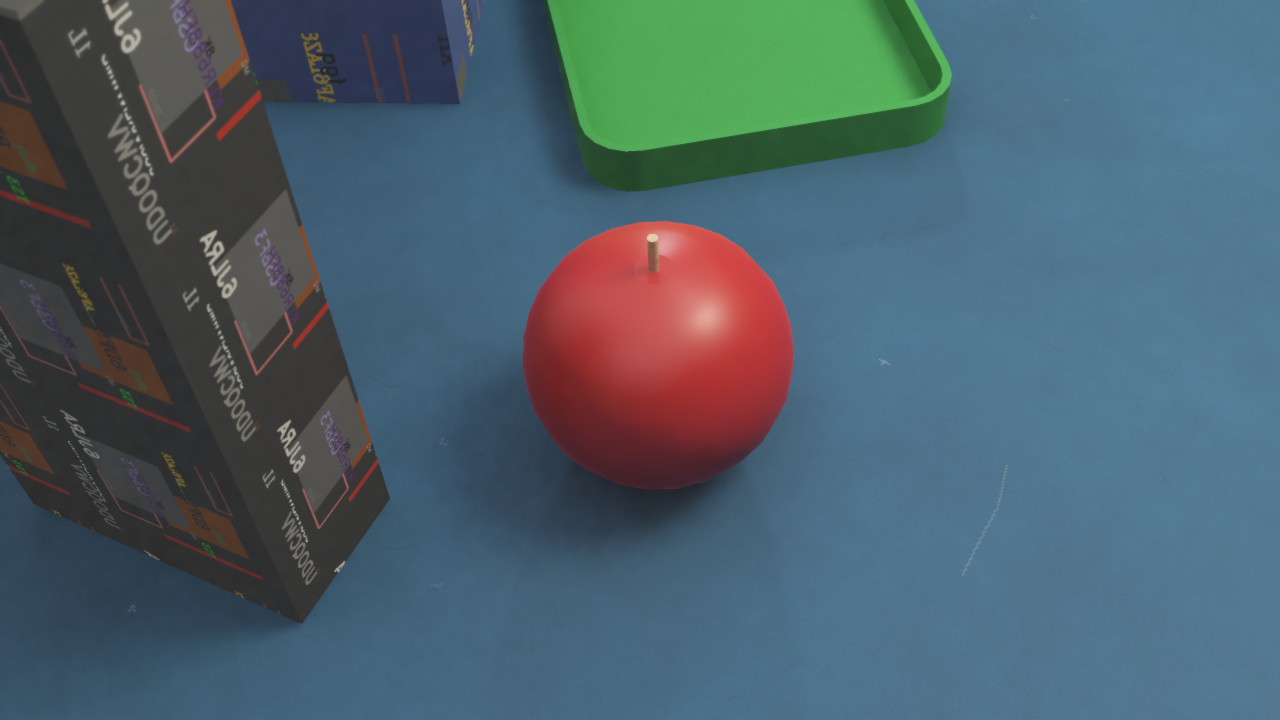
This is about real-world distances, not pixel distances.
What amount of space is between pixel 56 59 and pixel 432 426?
0.579 ft

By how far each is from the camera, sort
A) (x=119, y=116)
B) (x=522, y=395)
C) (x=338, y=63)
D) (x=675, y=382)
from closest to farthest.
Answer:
1. (x=119, y=116)
2. (x=675, y=382)
3. (x=522, y=395)
4. (x=338, y=63)

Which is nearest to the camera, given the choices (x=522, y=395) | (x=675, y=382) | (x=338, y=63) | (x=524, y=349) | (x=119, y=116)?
(x=119, y=116)

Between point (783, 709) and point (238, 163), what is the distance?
16.6 centimetres

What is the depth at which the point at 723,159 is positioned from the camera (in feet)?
1.36

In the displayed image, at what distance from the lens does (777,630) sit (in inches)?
12.68

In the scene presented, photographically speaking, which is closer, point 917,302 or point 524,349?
point 524,349

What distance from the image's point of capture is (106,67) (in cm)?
21.2

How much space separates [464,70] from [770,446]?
0.582 ft

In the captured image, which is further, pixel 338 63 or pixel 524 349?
pixel 338 63

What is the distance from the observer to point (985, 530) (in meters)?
0.34

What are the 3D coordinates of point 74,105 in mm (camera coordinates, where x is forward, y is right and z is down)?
(208, -86, -38)

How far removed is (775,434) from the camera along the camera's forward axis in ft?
1.18

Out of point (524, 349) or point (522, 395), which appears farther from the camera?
point (522, 395)

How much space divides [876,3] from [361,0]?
17.3 cm

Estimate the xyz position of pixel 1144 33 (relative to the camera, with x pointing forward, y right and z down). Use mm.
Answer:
(457, 168, -109)

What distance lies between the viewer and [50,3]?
0.20m

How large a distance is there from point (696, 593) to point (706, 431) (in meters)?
0.04

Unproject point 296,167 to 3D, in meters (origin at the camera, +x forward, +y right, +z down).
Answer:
(0.432, -0.108, -0.060)

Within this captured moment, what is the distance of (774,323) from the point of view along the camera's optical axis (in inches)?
12.61

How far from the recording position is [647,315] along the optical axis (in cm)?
30.7

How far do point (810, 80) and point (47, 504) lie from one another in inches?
10.21

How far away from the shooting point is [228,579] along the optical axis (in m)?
0.33
